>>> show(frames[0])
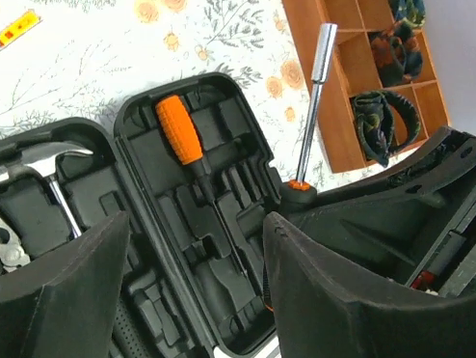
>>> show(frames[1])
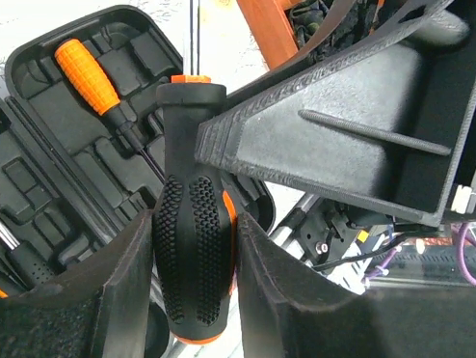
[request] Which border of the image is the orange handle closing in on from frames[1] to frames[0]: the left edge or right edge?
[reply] right edge
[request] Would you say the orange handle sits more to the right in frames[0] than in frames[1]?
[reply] yes
